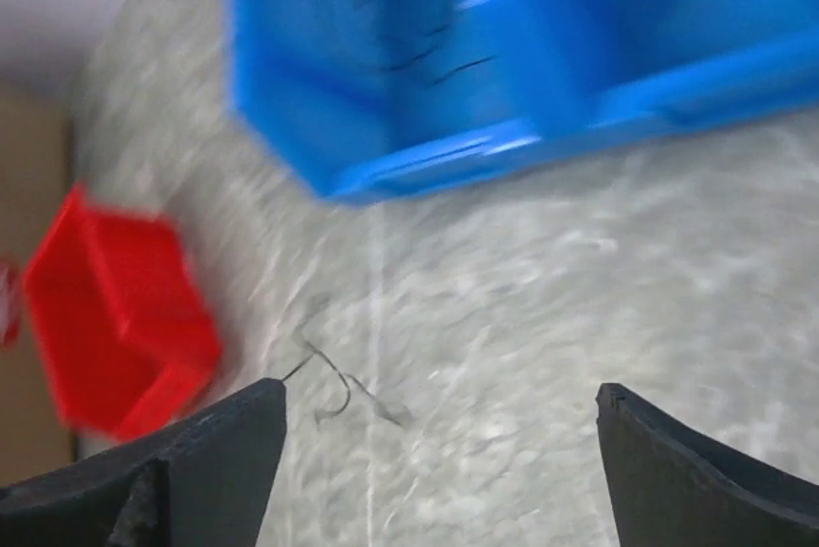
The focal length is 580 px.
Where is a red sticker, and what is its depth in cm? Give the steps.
Location: (2, 281)
Endpoints: (3, 258), (3, 347)
Size in the image = 347 - 258 = 89 px
Actual size ≈ 8.4 cm
Distance = focal length × actual size / size in the image = 580 × 8.4 / 89 = 54.7 cm
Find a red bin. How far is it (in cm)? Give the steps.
Location: (97, 335)
Endpoints: (36, 336), (192, 281)
Size in the image = √((192 - 36)² + (336 - 281)²) = 165 px
Actual size ≈ 13.5 cm
Distance = focal length × actual size / size in the image = 580 × 13.5 / 165 = 47.5 cm
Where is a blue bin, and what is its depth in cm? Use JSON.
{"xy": [410, 97], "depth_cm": 36.5}
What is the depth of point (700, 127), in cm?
25.5
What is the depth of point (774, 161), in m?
0.259
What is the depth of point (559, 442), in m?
0.313
